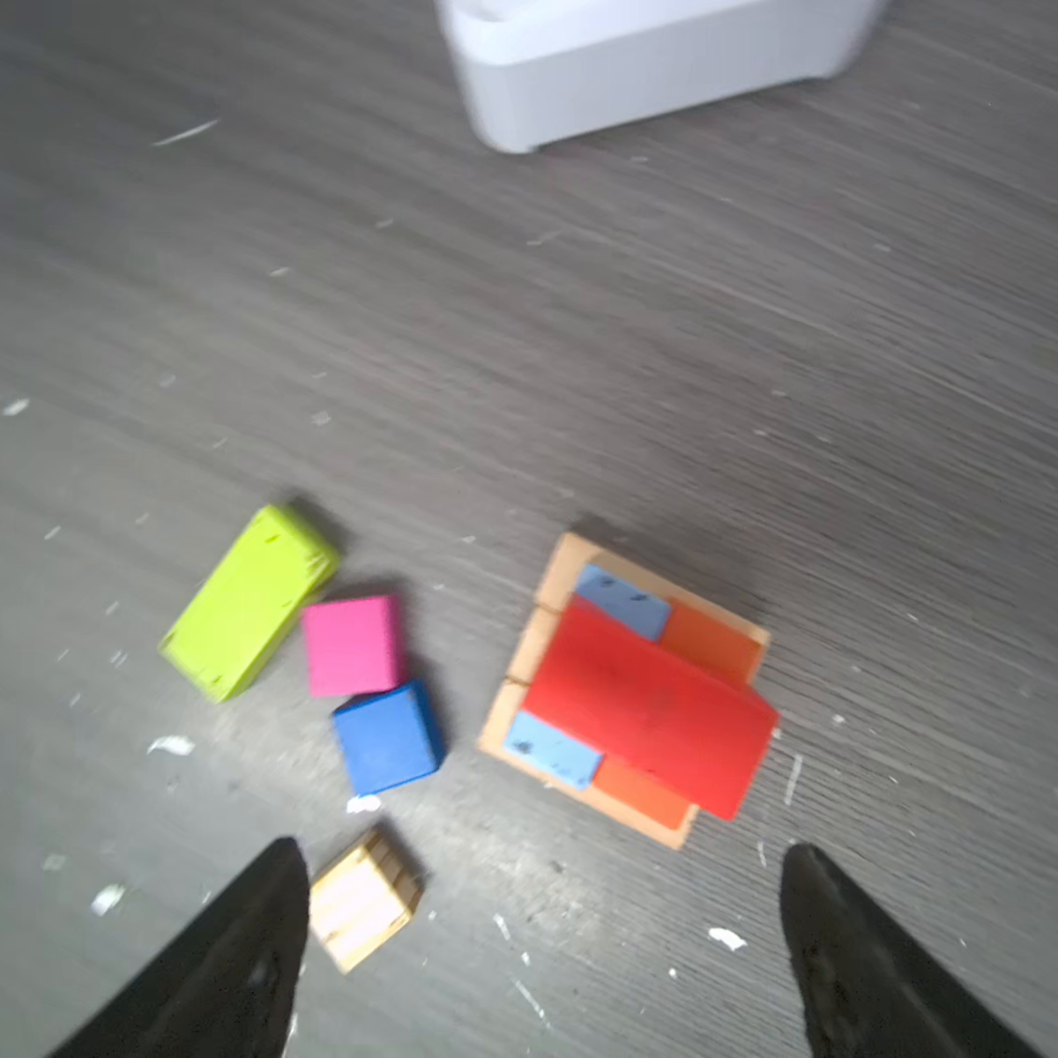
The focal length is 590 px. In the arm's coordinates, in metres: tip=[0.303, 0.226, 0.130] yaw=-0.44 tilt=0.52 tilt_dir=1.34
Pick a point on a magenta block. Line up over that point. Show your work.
Magenta block: pixel (353, 644)
Where the gripper would land: (570, 751)
Offset right in the picture ~ -0.077 m
Offset up in the picture ~ 0.018 m
Picture right, in the arm's axes = (cos(yaw), sin(yaw)) = (cos(-0.44), sin(-0.44)) = (0.905, -0.426)
Picture up, in the arm's axes = (-sin(yaw), cos(yaw)) = (0.426, 0.905)
Move = offset right * picture right + offset up * picture up = -0.077 * (0.905, -0.426) + 0.018 * (0.426, 0.905) = (-0.062, 0.049) m
New position = tip + move = (0.303, 0.226) + (-0.062, 0.049) = (0.241, 0.275) m
Length of the move = sqrt((-0.062)**2 + 0.049**2) = 0.079 m
Lined up before the move (within 0.02 m)? 0.079 >= 0.02, so no
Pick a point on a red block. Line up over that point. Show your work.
Red block: pixel (665, 718)
Where the gripper would land: (570, 751)
Offset right in the picture ~ 0.023 m
Offset up in the picture ~ 0.009 m
Picture right, in the arm's axes = (cos(yaw), sin(yaw)) = (cos(-0.44), sin(-0.44)) = (0.905, -0.426)
Picture up, in the arm's axes = (-sin(yaw), cos(yaw)) = (0.426, 0.905)
Move = offset right * picture right + offset up * picture up = 0.023 * (0.905, -0.426) + 0.009 * (0.426, 0.905) = (0.025, -0.002) m
New position = tip + move = (0.303, 0.226) + (0.025, -0.002) = (0.328, 0.224) m
Length of the move = sqrt(0.025**2 + (-0.002)**2) = 0.025 m
Lined up before the move (within 0.02 m)? 0.025 >= 0.02, so no
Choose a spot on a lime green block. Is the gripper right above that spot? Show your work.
Lime green block: pixel (230, 629)
Where the gripper would land: (570, 751)
Offset right in the picture ~ -0.120 m
Offset up in the picture ~ 0.023 m
Picture right, in the arm's axes = (cos(yaw), sin(yaw)) = (cos(-0.44), sin(-0.44)) = (0.905, -0.426)
Picture up, in the arm's axes = (-sin(yaw), cos(yaw)) = (0.426, 0.905)
Move = offset right * picture right + offset up * picture up = -0.120 * (0.905, -0.426) + 0.023 * (0.426, 0.905) = (-0.099, 0.072) m
New position = tip + move = (0.303, 0.226) + (-0.099, 0.072) = (0.204, 0.298) m
Length of the move = sqrt((-0.099)**2 + 0.072**2) = 0.122 m
Lined up (within 0.02 m)? 0.122 >= 0.02, so no
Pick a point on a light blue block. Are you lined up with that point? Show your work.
Light blue block: pixel (600, 582)
Where the gripper would land: (570, 751)
Offset right in the picture ~ 0.007 m
Offset up in the picture ~ 0.039 m
Picture right, in the arm's axes = (cos(yaw), sin(yaw)) = (cos(-0.44), sin(-0.44)) = (0.905, -0.426)
Picture up, in the arm's axes = (-sin(yaw), cos(yaw)) = (0.426, 0.905)
Move = offset right * picture right + offset up * picture up = 0.007 * (0.905, -0.426) + 0.039 * (0.426, 0.905) = (0.023, 0.032) m
New position = tip + move = (0.303, 0.226) + (0.023, 0.032) = (0.326, 0.258) m
Length of the move = sqrt(0.023**2 + 0.032**2) = 0.039 m
Lined up (within 0.02 m)? 0.039 >= 0.02, so no
